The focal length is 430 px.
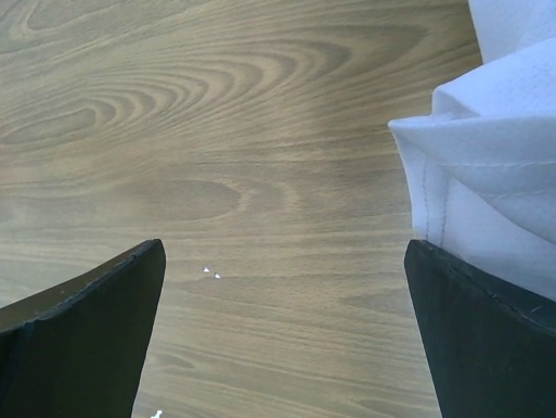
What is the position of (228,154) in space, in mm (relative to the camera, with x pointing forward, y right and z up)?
(259, -30, 33)

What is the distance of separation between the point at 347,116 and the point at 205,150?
0.099 m

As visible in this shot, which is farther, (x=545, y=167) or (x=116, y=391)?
(x=116, y=391)

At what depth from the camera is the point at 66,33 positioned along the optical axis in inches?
12.21

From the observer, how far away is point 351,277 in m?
0.233

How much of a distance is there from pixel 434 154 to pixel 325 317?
181 mm

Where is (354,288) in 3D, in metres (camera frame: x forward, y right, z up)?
(0.233, 0.043, -0.044)

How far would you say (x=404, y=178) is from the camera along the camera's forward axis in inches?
7.96

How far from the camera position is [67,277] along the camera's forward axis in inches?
15.94

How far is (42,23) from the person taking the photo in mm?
322

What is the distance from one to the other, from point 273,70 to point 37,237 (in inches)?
12.60

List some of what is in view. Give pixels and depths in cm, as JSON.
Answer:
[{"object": "white t-shirt", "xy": [517, 172], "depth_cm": 7.5}]

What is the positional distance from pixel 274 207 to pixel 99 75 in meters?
0.166

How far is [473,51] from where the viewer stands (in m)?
0.173

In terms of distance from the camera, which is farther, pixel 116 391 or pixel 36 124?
pixel 36 124

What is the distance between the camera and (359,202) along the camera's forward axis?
0.718 feet

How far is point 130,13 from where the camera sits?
0.890 feet

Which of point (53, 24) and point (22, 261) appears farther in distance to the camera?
point (22, 261)
